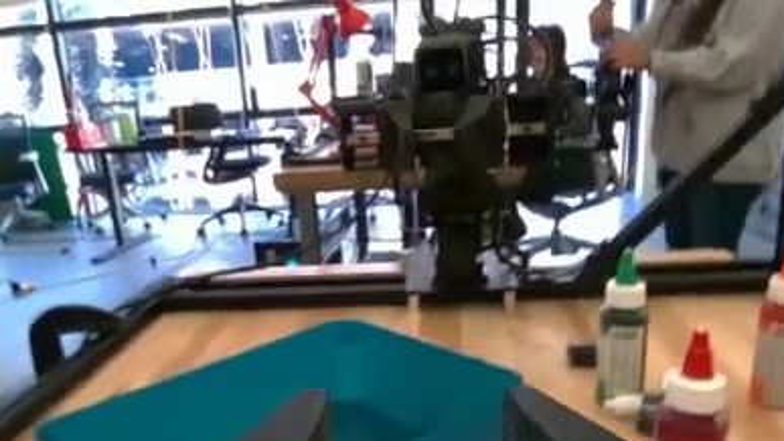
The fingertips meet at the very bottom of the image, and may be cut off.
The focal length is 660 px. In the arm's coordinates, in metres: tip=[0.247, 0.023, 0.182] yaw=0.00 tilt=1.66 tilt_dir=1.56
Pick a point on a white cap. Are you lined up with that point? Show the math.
White cap: pixel (624, 296)
Going straight down, the gripper lands: below the image
Gap right in the image: about 0.172 m
Gap up in the image: about 0.347 m
Image right, in the arm's axes = (cos(yaw), sin(yaw)) = (cos(0.00), sin(0.00)) = (1.000, 0.000)
Image up, in the arm's axes = (-sin(yaw), cos(yaw)) = (0.000, 1.000)
Move = gap right * image right + gap up * image up = 0.172 * (1.000, 0.000) + 0.347 * (0.000, 1.000) = (0.172, 0.347) m
New position = tip + move = (0.247, 0.023) + (0.172, 0.347) = (0.419, 0.370) m
Distance to move = sqrt(0.172^2 + 0.347^2) = 0.387 m
Lined up (within 0.02 m)? 0.387 >= 0.02, so no
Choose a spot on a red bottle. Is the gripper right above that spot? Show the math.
Red bottle: pixel (691, 427)
Going straight down, the gripper lands: below the image
Gap right in the image: about 0.148 m
Gap up in the image: about 0.195 m
Image right, in the arm's axes = (cos(yaw), sin(yaw)) = (cos(0.00), sin(0.00)) = (1.000, 0.000)
Image up, in the arm's axes = (-sin(yaw), cos(yaw)) = (0.000, 1.000)
Move = gap right * image right + gap up * image up = 0.148 * (1.000, 0.000) + 0.195 * (0.000, 1.000) = (0.148, 0.195) m
New position = tip + move = (0.247, 0.023) + (0.148, 0.195) = (0.395, 0.218) m
Distance to move = sqrt(0.148^2 + 0.195^2) = 0.245 m
Lined up (within 0.02 m)? 0.245 >= 0.02, so no
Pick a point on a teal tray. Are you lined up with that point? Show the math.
Teal tray: pixel (418, 397)
Going straight down, the gripper lands: below the image
Gap right in the image: about 0.023 m
Gap up in the image: about 0.337 m
Image right, in the arm's axes = (cos(yaw), sin(yaw)) = (cos(0.00), sin(0.00)) = (1.000, 0.000)
Image up, in the arm's axes = (-sin(yaw), cos(yaw)) = (0.000, 1.000)
Move = gap right * image right + gap up * image up = 0.023 * (1.000, 0.000) + 0.337 * (0.000, 1.000) = (0.023, 0.337) m
New position = tip + move = (0.247, 0.023) + (0.023, 0.337) = (0.270, 0.360) m
Distance to move = sqrt(0.023^2 + 0.337^2) = 0.338 m
Lined up (within 0.02 m)? 0.338 >= 0.02, so no
